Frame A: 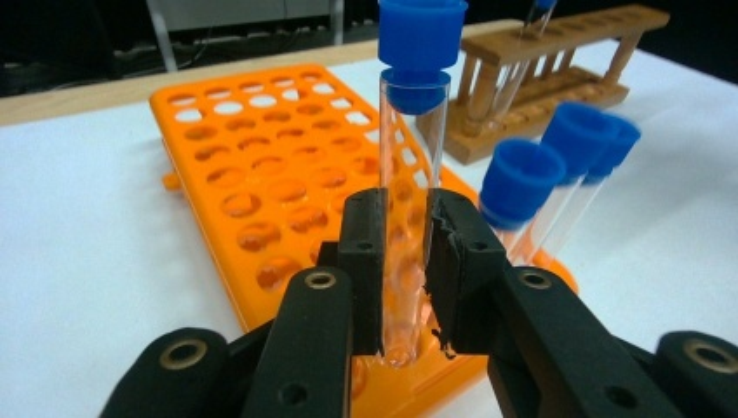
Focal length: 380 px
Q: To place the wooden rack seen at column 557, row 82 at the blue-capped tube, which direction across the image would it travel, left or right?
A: Left.
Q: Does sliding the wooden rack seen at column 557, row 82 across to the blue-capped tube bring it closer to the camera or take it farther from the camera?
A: Closer.
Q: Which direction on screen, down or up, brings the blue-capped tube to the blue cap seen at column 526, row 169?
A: Down.
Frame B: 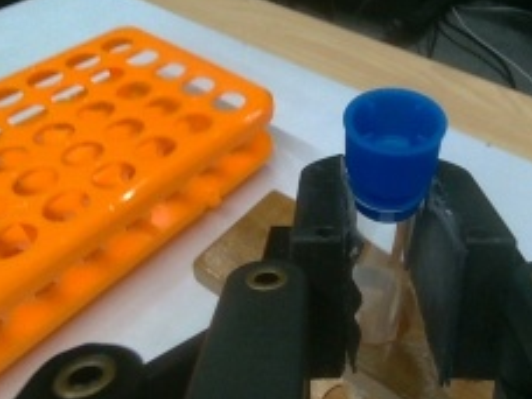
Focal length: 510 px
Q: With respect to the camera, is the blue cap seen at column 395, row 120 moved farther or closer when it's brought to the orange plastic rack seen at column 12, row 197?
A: Farther.
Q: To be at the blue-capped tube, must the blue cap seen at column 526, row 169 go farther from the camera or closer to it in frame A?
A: Closer.
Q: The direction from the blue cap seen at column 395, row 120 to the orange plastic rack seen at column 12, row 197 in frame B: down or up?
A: Down.
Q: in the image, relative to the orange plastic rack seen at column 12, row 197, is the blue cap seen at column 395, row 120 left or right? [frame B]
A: Right.
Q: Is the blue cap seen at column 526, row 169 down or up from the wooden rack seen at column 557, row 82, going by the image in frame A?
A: Down.
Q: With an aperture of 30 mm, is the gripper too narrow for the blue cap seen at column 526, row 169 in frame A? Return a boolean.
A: False
